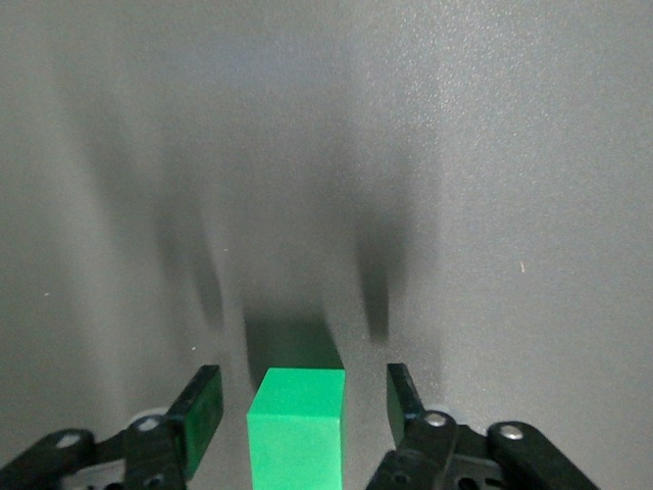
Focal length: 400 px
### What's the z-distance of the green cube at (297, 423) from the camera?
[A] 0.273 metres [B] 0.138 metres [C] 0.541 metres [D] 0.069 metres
[B] 0.138 metres

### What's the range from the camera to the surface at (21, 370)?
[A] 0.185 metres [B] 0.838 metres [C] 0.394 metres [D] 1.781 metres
[A] 0.185 metres

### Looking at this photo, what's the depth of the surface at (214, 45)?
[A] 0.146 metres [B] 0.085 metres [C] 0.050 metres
[A] 0.146 metres

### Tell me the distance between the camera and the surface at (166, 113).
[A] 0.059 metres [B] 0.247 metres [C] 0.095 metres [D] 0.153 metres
[D] 0.153 metres

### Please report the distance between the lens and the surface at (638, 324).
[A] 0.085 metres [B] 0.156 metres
[B] 0.156 metres

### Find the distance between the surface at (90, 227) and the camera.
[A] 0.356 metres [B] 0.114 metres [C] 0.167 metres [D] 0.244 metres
[C] 0.167 metres

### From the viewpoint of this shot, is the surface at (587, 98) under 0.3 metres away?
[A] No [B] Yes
[B] Yes

